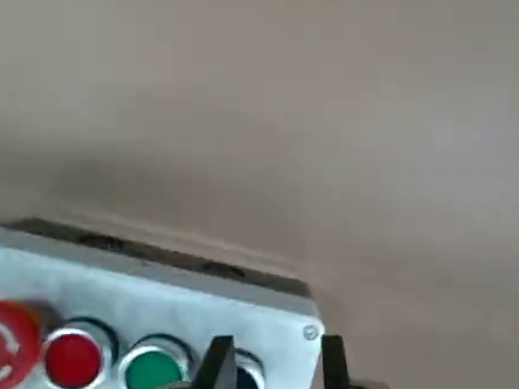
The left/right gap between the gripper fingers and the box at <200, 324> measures four centimetres left.
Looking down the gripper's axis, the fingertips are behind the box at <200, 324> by four centimetres.
